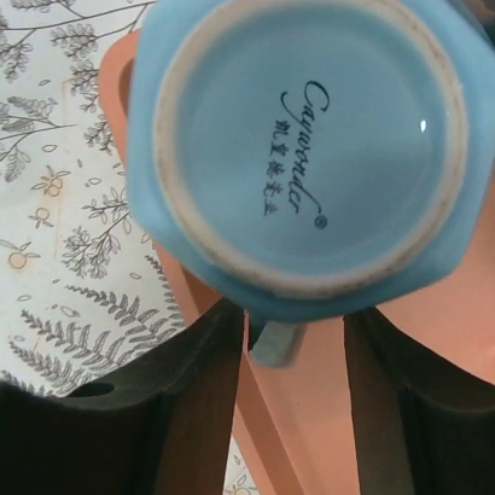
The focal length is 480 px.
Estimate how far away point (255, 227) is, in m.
0.07
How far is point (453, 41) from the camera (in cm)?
6.7
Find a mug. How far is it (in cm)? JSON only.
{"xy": [319, 91], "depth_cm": 6.8}
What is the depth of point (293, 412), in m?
0.21
